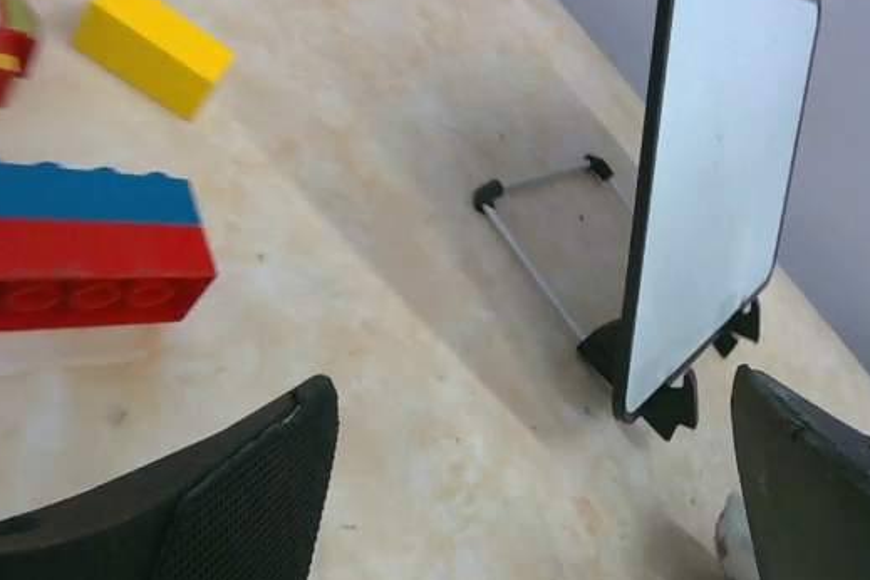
Planning a pinch grasp on the small yellow brick near x=134, y=36: how wide is it? Roughly is fine.
Answer: 3 centimeters
How far does the camera sit from the small yellow brick near x=134, y=36? Roughly is fine.
Answer: 27 centimeters
